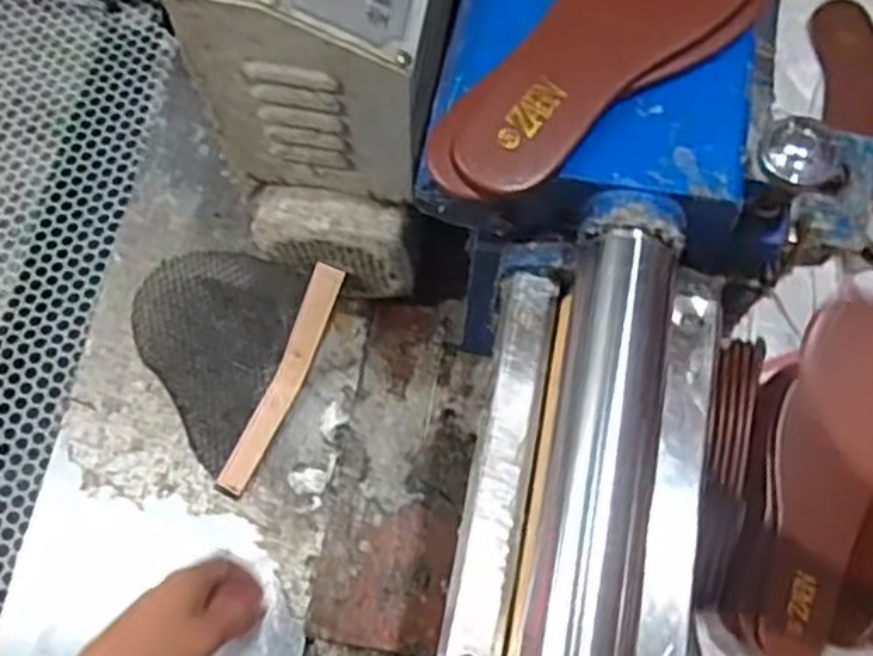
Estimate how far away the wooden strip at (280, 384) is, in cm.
73.5
